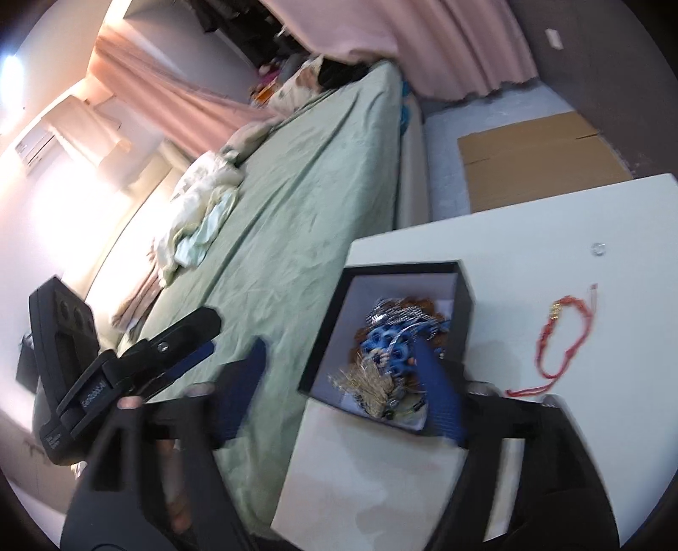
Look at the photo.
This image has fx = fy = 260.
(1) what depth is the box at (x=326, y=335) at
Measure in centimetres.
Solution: 20.6
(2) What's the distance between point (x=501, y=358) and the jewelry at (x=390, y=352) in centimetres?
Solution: 8.7
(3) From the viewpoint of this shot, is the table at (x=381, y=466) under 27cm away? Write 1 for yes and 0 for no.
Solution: 1
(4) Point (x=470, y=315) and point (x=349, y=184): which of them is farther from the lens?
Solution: point (x=349, y=184)
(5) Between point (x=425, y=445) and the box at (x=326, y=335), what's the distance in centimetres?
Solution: 11.9
